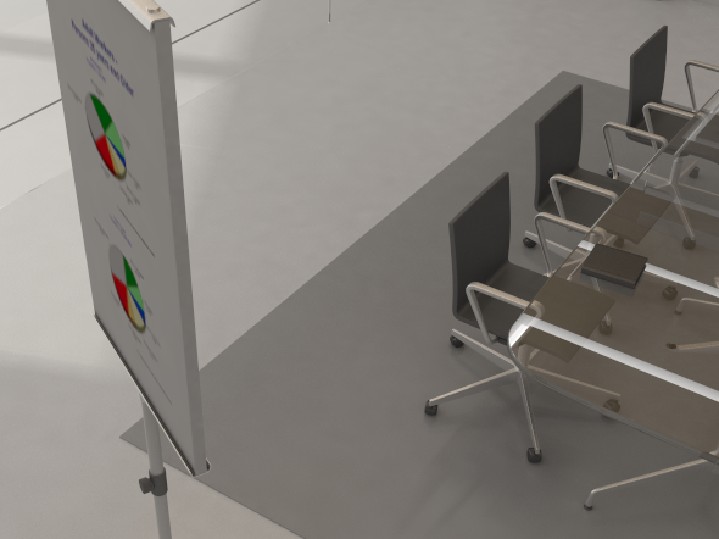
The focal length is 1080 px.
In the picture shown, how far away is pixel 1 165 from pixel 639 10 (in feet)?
14.4

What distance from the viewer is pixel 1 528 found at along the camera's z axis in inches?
140

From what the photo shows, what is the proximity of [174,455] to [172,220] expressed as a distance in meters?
2.02

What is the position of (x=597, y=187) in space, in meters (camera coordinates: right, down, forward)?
(0.92, -0.32, 4.20)

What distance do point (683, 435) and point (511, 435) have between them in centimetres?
107

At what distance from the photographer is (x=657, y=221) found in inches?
152

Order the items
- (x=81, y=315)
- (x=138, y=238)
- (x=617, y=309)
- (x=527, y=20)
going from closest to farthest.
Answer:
(x=138, y=238), (x=617, y=309), (x=81, y=315), (x=527, y=20)

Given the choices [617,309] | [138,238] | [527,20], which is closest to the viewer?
[138,238]

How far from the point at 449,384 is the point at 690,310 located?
1.08 m

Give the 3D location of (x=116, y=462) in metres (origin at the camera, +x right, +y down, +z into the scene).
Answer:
(-0.87, 0.69, 3.82)

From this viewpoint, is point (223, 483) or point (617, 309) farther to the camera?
point (223, 483)

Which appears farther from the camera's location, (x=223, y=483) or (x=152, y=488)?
(x=223, y=483)

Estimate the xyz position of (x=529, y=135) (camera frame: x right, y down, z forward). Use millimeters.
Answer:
(914, -715, 5859)

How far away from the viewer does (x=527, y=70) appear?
6533 millimetres

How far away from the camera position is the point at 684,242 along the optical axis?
3.77 meters

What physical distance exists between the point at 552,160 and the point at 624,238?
2.58 ft

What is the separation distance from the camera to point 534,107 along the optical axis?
20.1 feet

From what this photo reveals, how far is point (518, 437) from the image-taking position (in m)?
3.97

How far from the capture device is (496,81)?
6400mm

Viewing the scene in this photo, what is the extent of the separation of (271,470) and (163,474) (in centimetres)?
105

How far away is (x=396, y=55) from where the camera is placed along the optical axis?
6.64 m

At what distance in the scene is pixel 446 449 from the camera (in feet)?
12.8

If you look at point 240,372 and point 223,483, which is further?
point 240,372
